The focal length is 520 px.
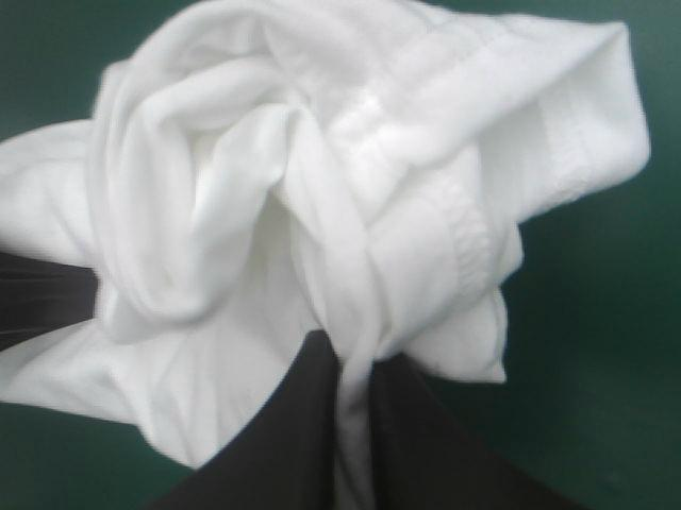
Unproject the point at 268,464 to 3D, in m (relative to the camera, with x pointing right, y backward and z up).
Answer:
(-0.009, -0.069, -0.031)

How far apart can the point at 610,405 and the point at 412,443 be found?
9.0 cm

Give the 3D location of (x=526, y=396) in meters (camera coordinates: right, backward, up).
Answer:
(0.053, -0.151, -0.047)

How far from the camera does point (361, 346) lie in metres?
0.105

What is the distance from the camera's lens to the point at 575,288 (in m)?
0.138

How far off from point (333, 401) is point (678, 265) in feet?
0.293

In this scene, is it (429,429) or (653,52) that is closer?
(429,429)

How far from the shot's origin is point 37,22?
249mm

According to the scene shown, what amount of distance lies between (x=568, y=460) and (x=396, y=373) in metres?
0.083

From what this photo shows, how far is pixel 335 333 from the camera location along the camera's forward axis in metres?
0.108

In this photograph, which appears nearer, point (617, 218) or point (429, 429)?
point (429, 429)

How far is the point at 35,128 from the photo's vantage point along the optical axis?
262 mm

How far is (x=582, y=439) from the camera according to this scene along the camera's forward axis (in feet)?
0.473

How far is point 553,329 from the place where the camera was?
0.143 metres

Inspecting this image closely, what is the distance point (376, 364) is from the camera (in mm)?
100

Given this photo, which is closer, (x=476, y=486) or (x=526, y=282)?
(x=476, y=486)
